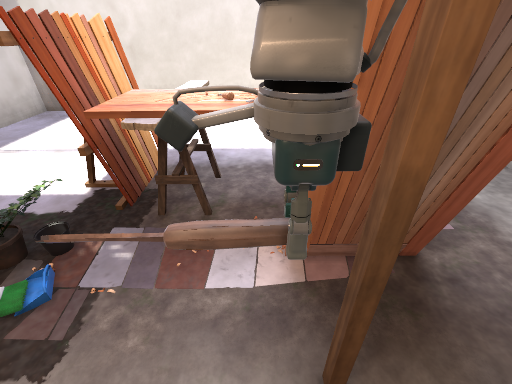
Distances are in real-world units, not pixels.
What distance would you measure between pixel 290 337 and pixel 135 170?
1620 mm

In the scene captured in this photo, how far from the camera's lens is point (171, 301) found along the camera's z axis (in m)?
1.234

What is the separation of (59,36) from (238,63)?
3127mm

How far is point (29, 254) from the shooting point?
4.962 feet

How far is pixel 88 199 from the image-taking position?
2.013 m

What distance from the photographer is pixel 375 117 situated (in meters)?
0.787

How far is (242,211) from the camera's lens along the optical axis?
6.075 feet

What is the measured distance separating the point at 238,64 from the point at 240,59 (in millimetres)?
78

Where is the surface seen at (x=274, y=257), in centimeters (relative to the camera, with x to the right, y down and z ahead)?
(10.8, 38.1, 146.6)

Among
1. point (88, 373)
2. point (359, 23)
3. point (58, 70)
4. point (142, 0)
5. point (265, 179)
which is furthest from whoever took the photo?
point (142, 0)

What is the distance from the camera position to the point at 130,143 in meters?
1.904

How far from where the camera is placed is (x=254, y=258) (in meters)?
1.461

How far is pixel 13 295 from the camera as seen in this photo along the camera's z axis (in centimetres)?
124.8

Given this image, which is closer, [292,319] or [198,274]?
[292,319]

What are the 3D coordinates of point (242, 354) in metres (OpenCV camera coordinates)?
(-0.055, 0.661, 1.026)

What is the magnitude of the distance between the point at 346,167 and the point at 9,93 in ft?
17.559

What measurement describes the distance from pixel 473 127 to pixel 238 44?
3.803 meters

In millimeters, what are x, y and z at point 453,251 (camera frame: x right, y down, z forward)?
(1167, 352, 1491)

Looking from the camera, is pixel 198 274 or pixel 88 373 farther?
pixel 198 274

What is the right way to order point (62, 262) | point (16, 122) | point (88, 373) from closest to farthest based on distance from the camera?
point (88, 373), point (62, 262), point (16, 122)

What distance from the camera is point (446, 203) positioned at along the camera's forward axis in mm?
1096

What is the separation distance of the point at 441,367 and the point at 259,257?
2.966 ft

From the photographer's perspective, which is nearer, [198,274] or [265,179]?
[198,274]
